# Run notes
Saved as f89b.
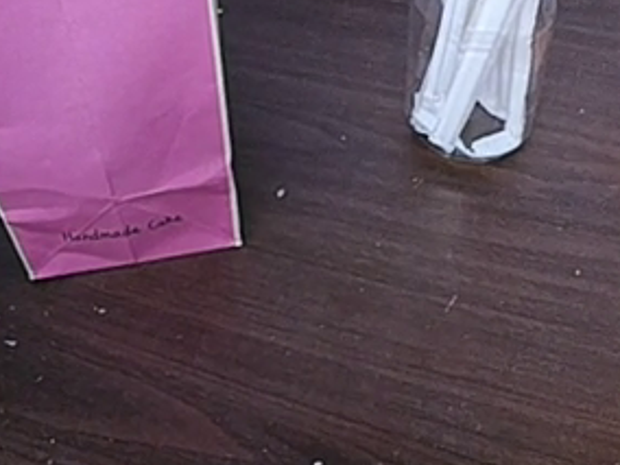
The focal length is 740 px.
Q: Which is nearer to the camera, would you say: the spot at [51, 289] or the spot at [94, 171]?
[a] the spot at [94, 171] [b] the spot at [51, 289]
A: a
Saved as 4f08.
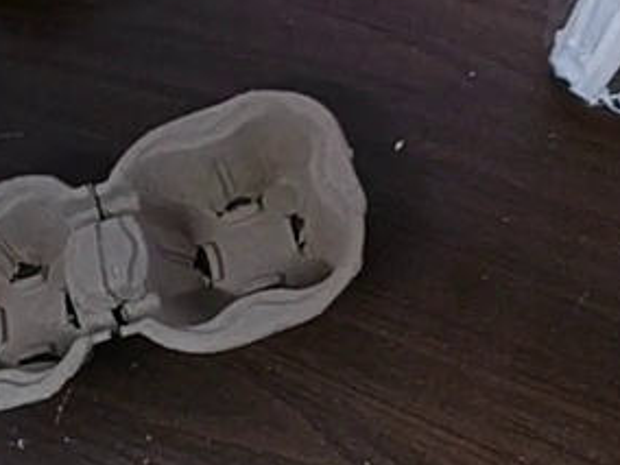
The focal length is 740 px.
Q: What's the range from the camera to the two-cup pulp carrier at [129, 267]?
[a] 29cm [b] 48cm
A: a
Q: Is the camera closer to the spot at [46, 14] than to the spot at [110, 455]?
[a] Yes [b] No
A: b
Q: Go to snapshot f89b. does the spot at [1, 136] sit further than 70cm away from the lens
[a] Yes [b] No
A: b
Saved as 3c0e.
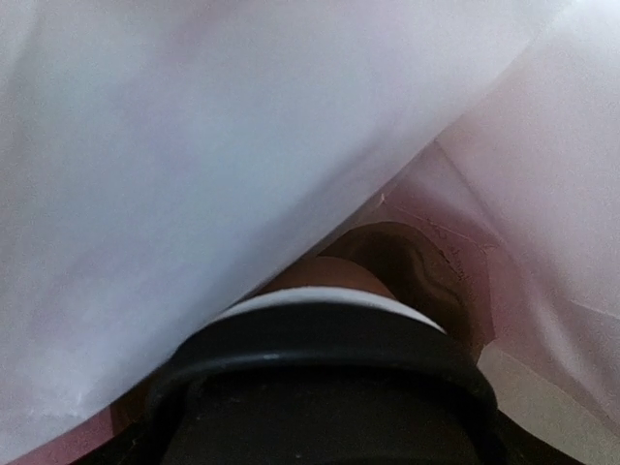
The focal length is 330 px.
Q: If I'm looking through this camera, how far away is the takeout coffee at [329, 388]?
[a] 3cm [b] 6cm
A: b
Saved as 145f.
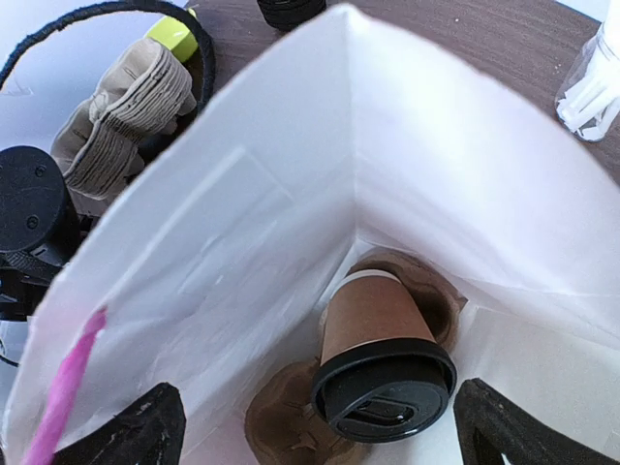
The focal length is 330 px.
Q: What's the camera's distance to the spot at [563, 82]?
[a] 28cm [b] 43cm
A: a
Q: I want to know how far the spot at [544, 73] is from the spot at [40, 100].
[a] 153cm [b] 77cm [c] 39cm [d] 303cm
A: b
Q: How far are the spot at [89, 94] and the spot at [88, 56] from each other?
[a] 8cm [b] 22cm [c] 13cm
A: a
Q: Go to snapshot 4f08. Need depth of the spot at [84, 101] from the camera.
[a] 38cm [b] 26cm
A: a
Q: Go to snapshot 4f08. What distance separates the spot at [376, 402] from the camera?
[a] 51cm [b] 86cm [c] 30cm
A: c
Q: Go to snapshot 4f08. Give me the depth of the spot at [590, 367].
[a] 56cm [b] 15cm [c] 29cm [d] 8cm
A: c
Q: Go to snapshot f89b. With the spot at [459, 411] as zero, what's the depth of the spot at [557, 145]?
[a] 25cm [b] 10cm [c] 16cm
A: b
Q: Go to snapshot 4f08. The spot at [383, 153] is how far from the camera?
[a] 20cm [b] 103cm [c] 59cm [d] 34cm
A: d
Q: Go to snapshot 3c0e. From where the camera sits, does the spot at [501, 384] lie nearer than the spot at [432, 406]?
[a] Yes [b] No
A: b
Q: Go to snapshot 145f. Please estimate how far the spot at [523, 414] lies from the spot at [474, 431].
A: 2cm
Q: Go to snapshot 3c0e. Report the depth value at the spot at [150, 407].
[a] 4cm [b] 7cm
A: b
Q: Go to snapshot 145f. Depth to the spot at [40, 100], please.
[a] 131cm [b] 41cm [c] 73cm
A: b
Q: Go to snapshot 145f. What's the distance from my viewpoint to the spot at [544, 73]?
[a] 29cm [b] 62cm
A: a
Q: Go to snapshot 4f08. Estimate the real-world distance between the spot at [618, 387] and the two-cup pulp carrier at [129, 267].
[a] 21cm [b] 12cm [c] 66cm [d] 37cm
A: a
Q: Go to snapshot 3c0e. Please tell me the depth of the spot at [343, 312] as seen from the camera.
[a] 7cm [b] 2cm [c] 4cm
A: a
